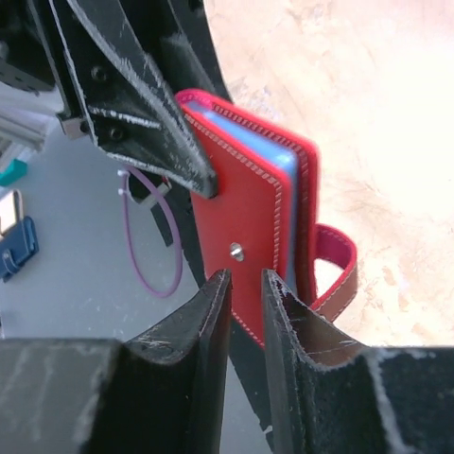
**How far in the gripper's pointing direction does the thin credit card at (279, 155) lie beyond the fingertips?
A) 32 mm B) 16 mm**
B

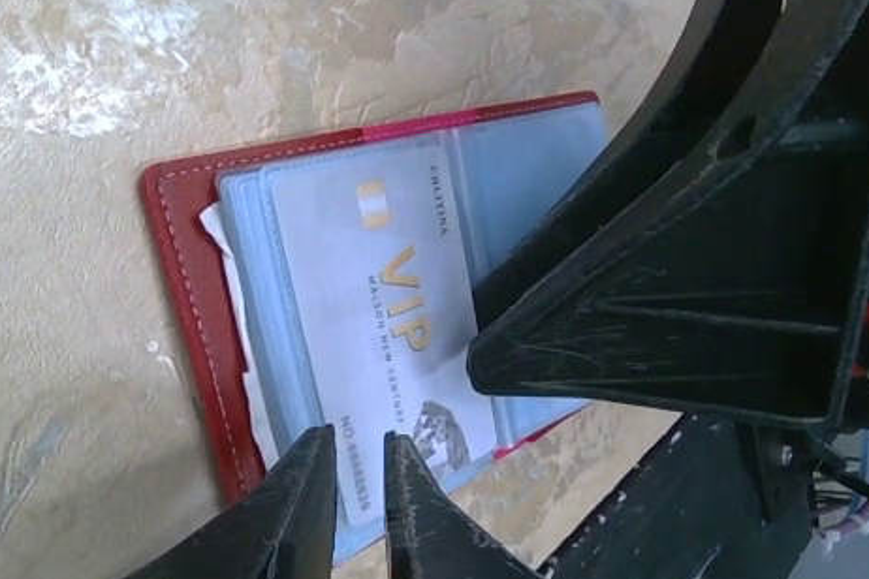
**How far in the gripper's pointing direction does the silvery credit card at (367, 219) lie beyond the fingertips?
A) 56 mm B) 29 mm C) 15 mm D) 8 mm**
A

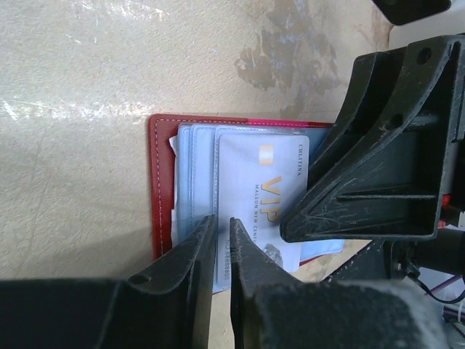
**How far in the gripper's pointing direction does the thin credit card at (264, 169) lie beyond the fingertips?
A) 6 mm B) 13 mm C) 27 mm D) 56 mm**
C

